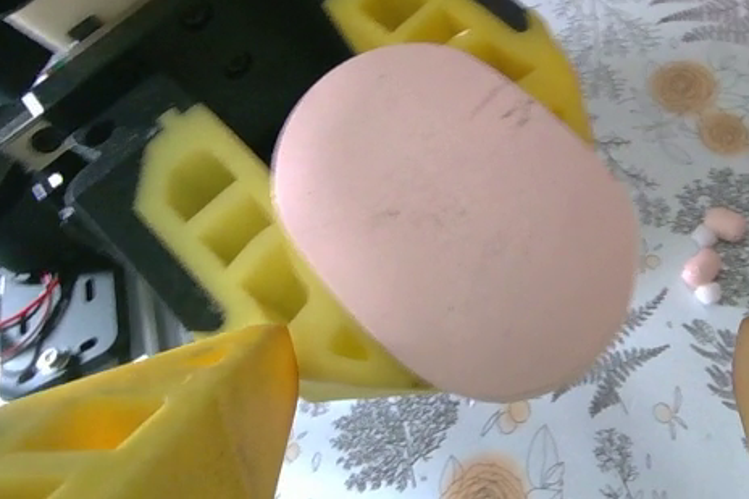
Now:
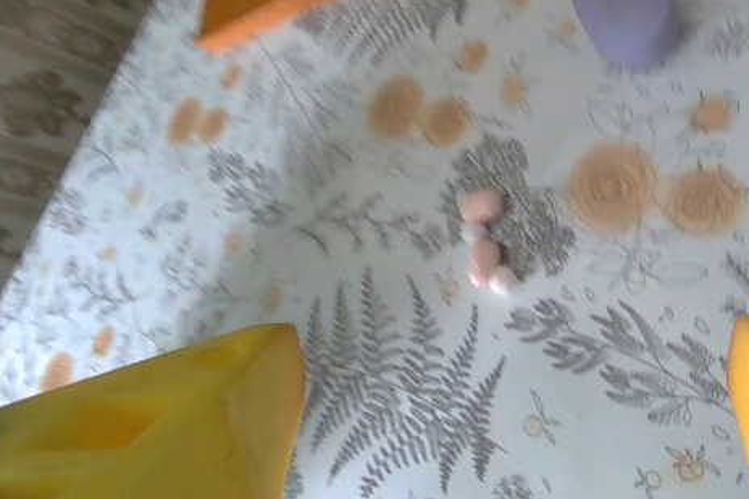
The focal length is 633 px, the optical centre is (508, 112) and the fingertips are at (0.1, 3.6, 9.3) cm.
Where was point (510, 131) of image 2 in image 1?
out of view
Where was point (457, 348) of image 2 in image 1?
[631, 308]
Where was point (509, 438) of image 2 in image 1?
[635, 405]
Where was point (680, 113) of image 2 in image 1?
out of view
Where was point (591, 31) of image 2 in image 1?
out of view
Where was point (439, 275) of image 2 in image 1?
[647, 243]
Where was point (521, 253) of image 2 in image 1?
[732, 284]
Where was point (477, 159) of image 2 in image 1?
[736, 185]
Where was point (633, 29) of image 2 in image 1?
out of view
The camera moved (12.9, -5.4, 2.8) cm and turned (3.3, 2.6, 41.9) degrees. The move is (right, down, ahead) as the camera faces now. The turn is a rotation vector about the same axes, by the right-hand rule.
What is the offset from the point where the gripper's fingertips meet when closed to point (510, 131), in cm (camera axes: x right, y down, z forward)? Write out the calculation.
In image 1: out of view, so can't triangulate
Depth ≈ 32.0 cm
Right of the camera = (x - centre x) × depth / focal length = (510 - 508) × 32.0 / 633 = 0.1 cm
Down from the camera = (y - centre y) × depth / focal length = (131 - 112) × 32.0 / 633 = 1.0 cm
Offset = (right, down, depth) - fingertips = (0.1, 1.0, 32.0) - (0.1, 3.6, 9.3) = (0.0, -2.6, 22.7) cm
Between the fingers? no
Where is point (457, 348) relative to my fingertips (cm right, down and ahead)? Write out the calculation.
In image 1: (631, 308)
Lens distortion: small
With the camera's turn undone = (631, 308) rotated by (-3.3, -2.6, -41.9) degrees = (717, 219)
Disparity in x = 717 - 457 = 260 px
Pixels from centre = 717 - 508 = 209 px
Depth = (focal length × move right - pixels from centre × move ahead) / disparity = (633 × 12.9 - 209 × 2.8) / 260 = (8165.7 - 585.2) / 260 = 7580.5 / 260 = 29.2 cm
Right of the camera = (x - centre x) × depth / focal length = (457 - 508) × 29.2 / 633 = -2.4 cm
Down from the camera = (y - centre y) × depth / focal length = (348 - 112) × 29.2 / 633 = 10.9 cm
Offset = (right, down, depth) - fingertips = (-2.4, 10.9, 29.2) - (0.1, 3.6, 9.3) = (-2.5, 7.3, 19.9) cm
Between the fingers? no
